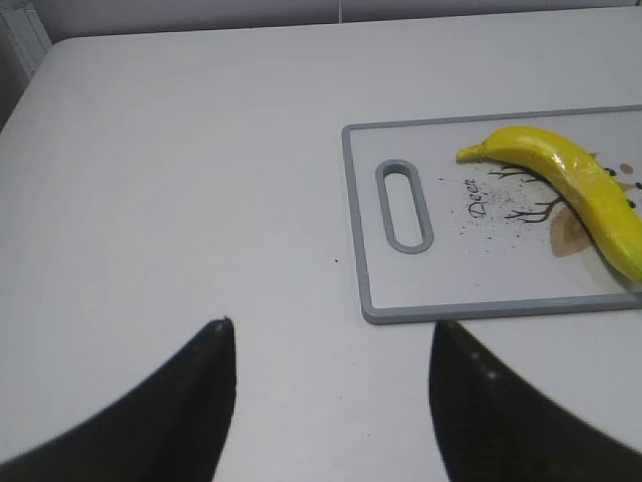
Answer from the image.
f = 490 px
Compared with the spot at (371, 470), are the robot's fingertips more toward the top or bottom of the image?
Top.
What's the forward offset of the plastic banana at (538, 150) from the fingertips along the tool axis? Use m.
0.330 m.
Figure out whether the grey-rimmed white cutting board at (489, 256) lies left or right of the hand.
Right.
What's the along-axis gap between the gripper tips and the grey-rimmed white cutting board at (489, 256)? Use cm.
26.2 cm.
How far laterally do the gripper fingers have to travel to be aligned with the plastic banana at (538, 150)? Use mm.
Right by 184 mm.
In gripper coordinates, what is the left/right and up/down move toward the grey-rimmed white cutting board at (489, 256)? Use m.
Right by 0.128 m / down by 0.089 m.
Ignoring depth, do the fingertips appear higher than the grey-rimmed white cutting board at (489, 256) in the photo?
No.
